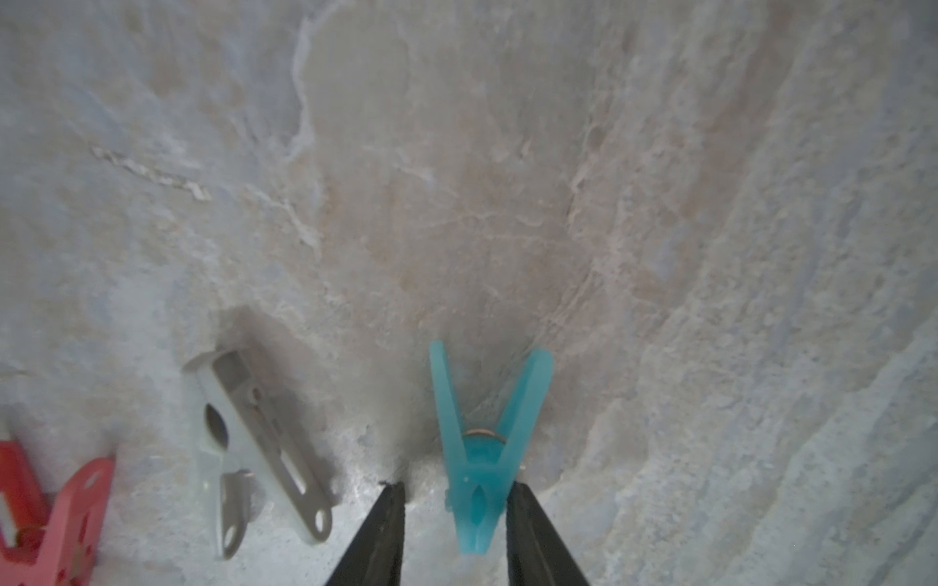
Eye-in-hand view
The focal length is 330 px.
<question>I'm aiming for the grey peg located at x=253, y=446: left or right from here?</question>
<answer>Going by the photo, left.</answer>
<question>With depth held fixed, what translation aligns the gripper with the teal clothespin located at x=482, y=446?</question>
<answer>0.3 inches right and 0.7 inches up should do it.</answer>
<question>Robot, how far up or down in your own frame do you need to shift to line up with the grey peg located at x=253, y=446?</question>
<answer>Offset is 0.9 inches up.</answer>
